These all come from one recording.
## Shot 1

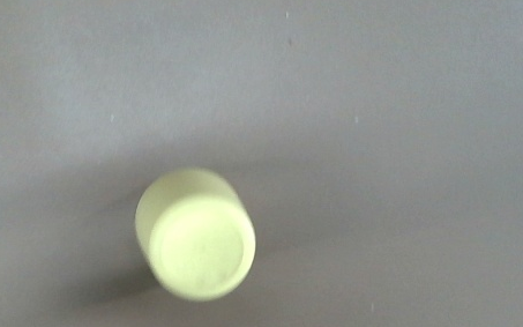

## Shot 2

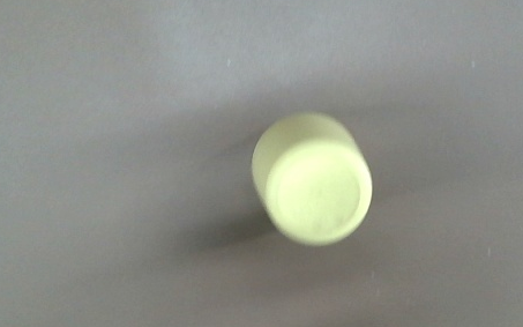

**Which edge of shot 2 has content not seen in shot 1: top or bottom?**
Bottom.

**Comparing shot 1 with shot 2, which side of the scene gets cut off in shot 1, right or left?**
Left.

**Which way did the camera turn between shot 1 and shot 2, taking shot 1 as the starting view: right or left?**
Left.

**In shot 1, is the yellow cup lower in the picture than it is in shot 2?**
Yes.

